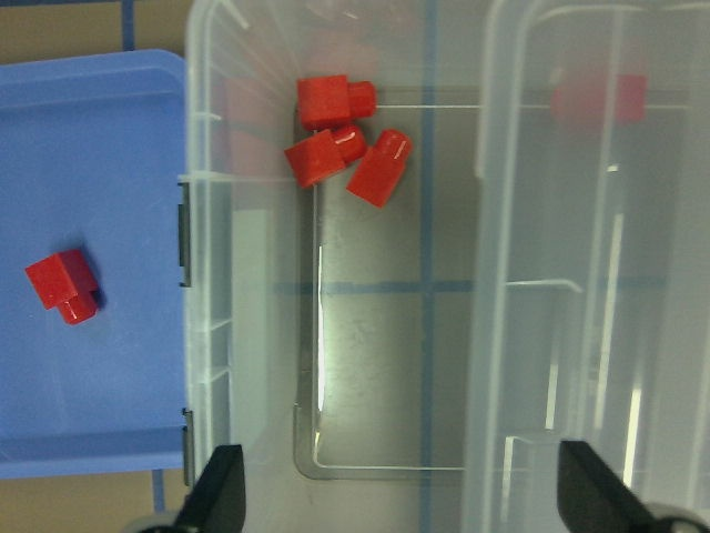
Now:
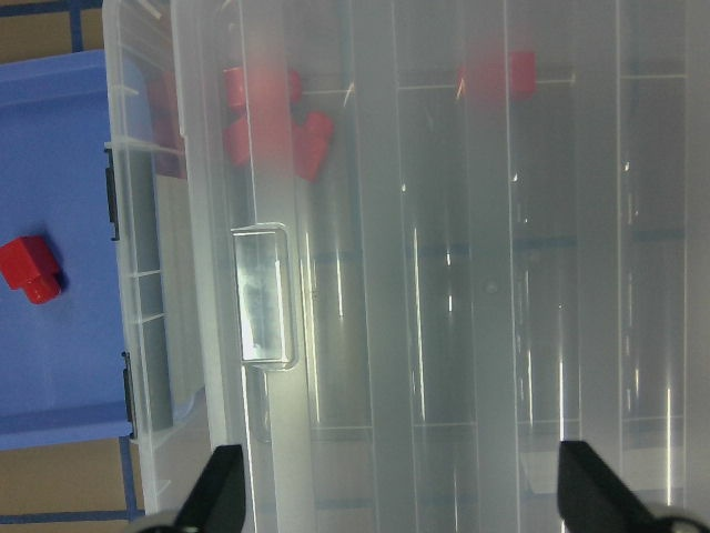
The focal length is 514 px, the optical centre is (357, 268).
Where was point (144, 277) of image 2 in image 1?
[216, 329]
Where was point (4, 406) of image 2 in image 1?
[30, 429]
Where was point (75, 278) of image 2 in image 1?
[114, 295]
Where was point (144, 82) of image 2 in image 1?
[227, 105]
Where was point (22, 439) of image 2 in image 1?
[49, 467]
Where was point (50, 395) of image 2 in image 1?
[79, 420]
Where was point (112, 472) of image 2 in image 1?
[142, 504]
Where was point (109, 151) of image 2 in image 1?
[185, 185]
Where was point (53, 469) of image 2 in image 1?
[79, 497]
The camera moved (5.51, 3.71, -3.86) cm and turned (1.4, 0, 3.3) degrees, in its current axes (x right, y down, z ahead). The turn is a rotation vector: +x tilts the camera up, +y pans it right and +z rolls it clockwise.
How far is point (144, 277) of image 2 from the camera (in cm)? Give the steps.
Same point in image 1: (216, 329)
Lens distortion: small
With the camera's turn undone = (216, 329) rotated by (-1.4, 0, -3.3) degrees = (220, 350)
Shift in x = 220 - 144 = 76 px
Pixels from centre = 220 - 357 = -137 px
Depth = (focal length * move right - pixels from centre * move ahead) / shift = (514 * 5.51 - (-137) * (-3.86)) / 76 = (2832.14 - 528.82) / 76 = 2303.32 / 76 = 30.3 cm
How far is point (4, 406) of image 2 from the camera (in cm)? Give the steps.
Same point in image 1: (30, 429)
Lens distortion: small
With the camera's turn undone = (30, 429) rotated by (-1.4, 0, -3.3) degrees = (37, 462)
Shift in y = 462 - 406 = 56 px
Pixels from centre = 462 - 268 = 194 px
Depth = (focal length * move down - pixels from centre * move ahead) / shift = (514 * 3.71 - 194 * (-3.86)) / 56 = (1906.94 - (-748.84)) / 56 = 2655.78 / 56 = 47.4 cm
